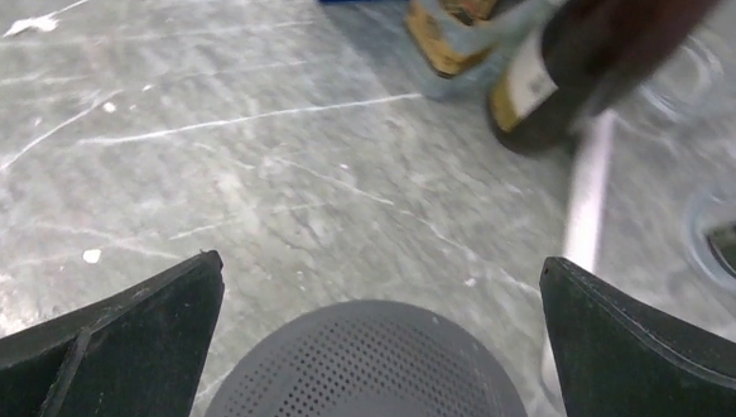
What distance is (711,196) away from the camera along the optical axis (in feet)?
1.505

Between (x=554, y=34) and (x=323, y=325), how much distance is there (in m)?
0.227

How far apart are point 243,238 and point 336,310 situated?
0.342ft

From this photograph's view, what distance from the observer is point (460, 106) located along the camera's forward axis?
0.444 m

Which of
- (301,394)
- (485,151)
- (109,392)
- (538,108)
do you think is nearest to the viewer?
(109,392)

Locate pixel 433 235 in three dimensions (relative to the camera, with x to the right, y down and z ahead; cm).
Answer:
(5.0, 2.0, 41.5)

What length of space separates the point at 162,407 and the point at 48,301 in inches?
11.65

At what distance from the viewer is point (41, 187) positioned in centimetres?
37.9

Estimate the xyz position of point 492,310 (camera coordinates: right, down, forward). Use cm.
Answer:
(9.4, 7.6, 40.8)

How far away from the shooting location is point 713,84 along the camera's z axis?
493 mm

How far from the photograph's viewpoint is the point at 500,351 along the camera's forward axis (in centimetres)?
40.2

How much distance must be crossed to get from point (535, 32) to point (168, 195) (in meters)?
0.276

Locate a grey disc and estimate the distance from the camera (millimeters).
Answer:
(360,403), 315 millimeters

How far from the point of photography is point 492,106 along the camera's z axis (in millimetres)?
420

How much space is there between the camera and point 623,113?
1.538 feet

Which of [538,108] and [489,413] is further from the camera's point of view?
[538,108]

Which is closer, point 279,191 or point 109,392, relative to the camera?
point 109,392

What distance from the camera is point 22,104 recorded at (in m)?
0.390
